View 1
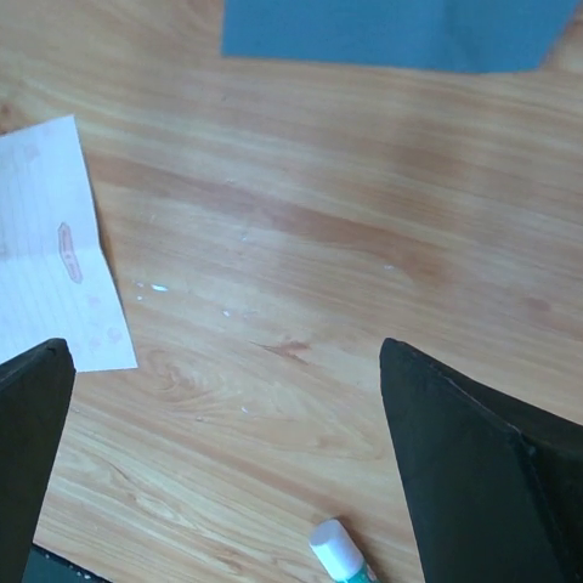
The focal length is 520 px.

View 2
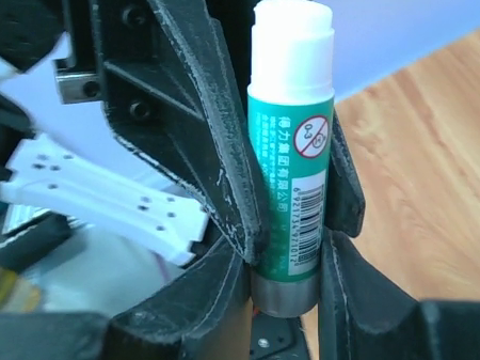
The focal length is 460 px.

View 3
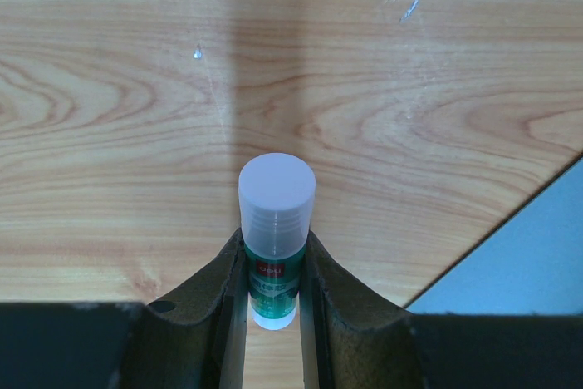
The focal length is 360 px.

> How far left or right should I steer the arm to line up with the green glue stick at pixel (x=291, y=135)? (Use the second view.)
right by 0.8 cm
